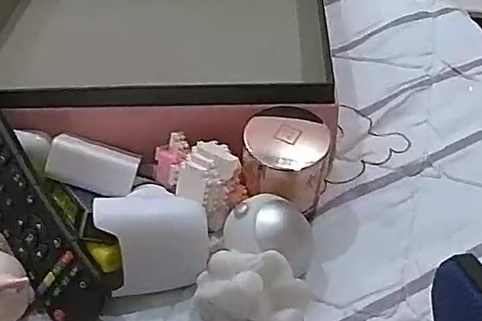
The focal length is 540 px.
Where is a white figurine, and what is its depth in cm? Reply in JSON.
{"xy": [250, 294], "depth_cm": 21.8}
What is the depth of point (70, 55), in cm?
42.2
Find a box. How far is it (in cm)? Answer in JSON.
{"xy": [134, 34], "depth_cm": 43.4}
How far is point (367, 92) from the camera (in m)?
0.357
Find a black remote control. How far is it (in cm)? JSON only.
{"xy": [71, 290], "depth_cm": 24.9}
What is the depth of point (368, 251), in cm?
26.8
